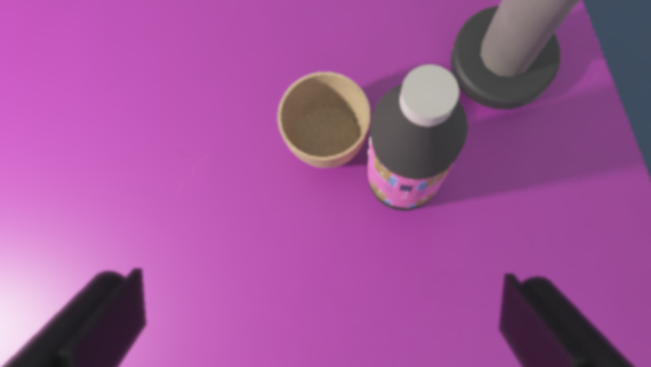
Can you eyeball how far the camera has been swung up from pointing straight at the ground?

14 degrees

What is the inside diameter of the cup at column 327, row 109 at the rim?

67 mm

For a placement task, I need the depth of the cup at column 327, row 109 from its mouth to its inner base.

51 mm

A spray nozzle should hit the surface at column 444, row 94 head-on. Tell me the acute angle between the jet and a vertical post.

0 degrees

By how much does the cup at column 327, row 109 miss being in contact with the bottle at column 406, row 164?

7 mm

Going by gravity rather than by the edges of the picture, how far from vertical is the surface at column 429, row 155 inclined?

25 degrees

